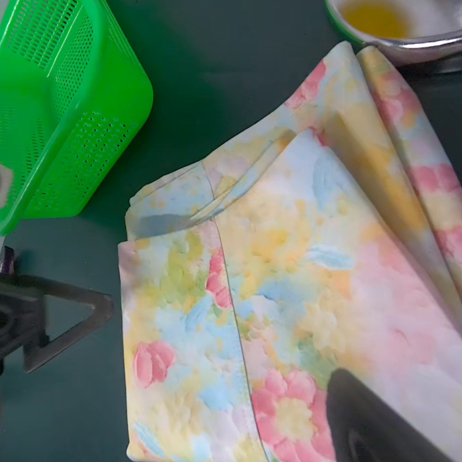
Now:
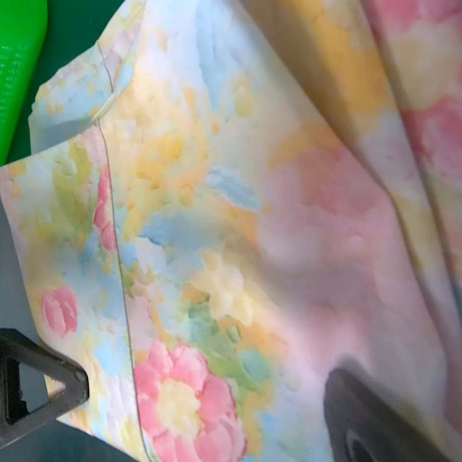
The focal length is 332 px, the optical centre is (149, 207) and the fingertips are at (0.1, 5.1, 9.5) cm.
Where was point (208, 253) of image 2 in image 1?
[309, 304]
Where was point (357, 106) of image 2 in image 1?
[409, 224]
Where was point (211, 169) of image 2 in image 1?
[310, 248]
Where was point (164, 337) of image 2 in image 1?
[279, 366]
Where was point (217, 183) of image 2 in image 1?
[315, 256]
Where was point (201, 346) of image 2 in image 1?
[309, 369]
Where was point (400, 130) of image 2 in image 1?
[433, 239]
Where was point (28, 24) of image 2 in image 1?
[138, 111]
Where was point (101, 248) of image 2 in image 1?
[215, 307]
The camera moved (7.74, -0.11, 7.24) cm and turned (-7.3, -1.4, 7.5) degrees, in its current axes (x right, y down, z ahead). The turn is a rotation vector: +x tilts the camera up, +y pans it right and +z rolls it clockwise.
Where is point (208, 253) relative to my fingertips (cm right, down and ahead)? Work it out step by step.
In image 1: (309, 304)
Lens distortion: small
Corrected for the turn = (309, 304) rotated by (7.3, 1.4, -7.5) degrees = (323, 239)
Parallax in x = 323 - 208 = 115 px
Pixels from centre = 323 - 149 = 174 px
Depth = (focal length · move right - pixels from centre · move ahead) / parallax = (332 · 7.74 - 174 · 7.24) / 115 = (2569.68 - 1259.76) / 115 = 1309.92 / 115 = 11.4 cm
Right of the camera = (x - centre x) · depth / focal length = (208 - 149) · 11.4 / 332 = 2.0 cm
Down from the camera = (y - centre y) · depth / focal length = (253 - 207) · 11.4 / 332 = 1.6 cm
Offset = (right, down, depth) - fingertips = (2.0, 1.6, 11.4) - (0.1, 5.1, 9.5) = (1.9, -3.5, 1.9) cm
Between the fingers? no
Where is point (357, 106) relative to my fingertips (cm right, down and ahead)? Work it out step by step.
In image 1: (409, 224)
Lens distortion: small
Corrected for the turn = (409, 224) rotated by (7.3, 1.4, -7.5) degrees = (422, 146)
Parallax in x = 422 - 357 = 65 px
Pixels from centre = 422 - 149 = 273 px
Depth = (focal length · move right - pixels from centre · move ahead) / parallax = (332 · 7.74 - 273 · 7.24) / 65 = (2569.68 - 1976.52) / 65 = 593.16 / 65 = 9.1 cm
Right of the camera ≈ 5.7 cm
Down from the camera ≈ -2.6 cm
Offset = (right, down, depth) - fingertips = (5.7, -2.6, 9.1) - (0.1, 5.1, 9.5) = (5.6, -7.7, -0.4) cm
Between the fingers? no
